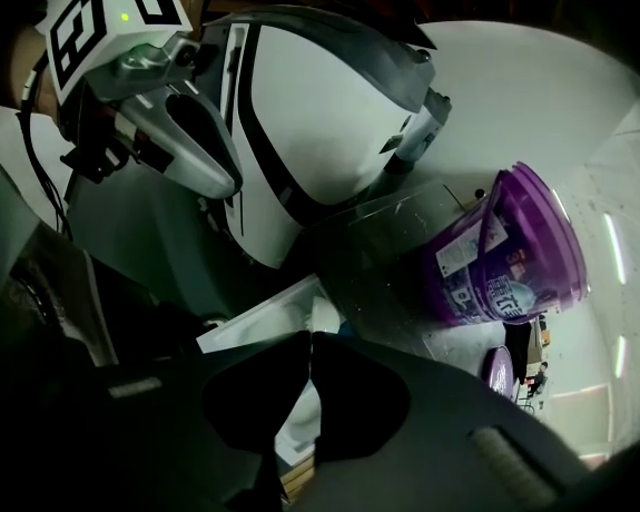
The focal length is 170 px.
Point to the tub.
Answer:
[505,261]

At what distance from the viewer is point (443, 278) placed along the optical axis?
0.170 m

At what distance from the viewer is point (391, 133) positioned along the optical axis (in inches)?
12.82

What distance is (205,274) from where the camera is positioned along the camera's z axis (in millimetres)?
803

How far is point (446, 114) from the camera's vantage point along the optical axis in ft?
2.079

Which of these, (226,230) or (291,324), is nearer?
(291,324)

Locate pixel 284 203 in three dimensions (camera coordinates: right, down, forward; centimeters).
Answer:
(-9.4, -13.9, 42.4)

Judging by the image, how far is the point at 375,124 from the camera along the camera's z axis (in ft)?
0.893

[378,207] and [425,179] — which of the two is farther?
[425,179]

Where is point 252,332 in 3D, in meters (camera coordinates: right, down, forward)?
(-0.066, 0.075, 0.150)

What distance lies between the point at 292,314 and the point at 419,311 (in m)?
0.142

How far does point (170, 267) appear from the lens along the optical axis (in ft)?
2.409

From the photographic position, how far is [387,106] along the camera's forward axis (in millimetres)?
239

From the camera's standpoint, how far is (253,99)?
0.832 ft

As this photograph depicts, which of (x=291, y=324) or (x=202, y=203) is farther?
(x=202, y=203)

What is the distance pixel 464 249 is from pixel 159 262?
1.188 metres

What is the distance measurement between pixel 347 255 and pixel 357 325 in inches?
2.68

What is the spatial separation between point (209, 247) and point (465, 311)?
1.079m
